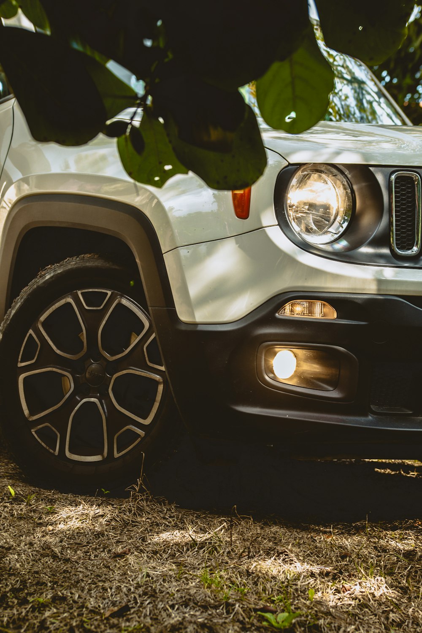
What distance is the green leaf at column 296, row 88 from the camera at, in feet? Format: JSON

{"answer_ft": 3}

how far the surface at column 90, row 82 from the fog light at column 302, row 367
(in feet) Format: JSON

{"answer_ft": 3}

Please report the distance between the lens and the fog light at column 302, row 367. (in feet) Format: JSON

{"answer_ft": 6}

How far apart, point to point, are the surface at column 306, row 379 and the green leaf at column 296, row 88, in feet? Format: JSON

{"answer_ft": 3}

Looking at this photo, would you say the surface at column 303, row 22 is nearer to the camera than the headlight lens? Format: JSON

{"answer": true}

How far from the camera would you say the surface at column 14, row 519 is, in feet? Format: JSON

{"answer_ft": 6}

